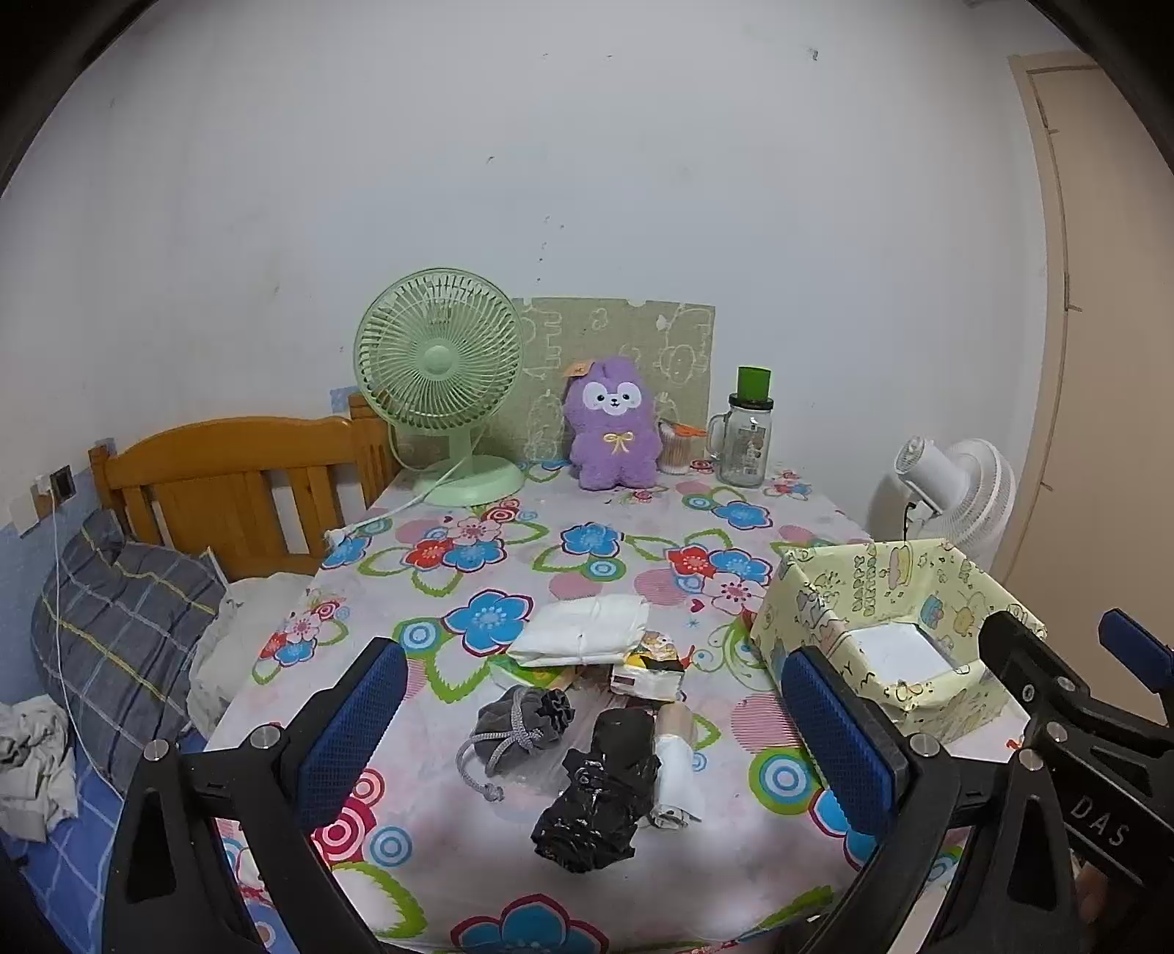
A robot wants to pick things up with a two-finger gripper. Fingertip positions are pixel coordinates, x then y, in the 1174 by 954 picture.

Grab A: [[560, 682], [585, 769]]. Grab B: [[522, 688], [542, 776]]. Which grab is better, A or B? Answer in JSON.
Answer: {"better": "B", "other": "blocked"}

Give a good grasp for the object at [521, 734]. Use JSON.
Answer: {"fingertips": [[508, 788], [510, 696]]}

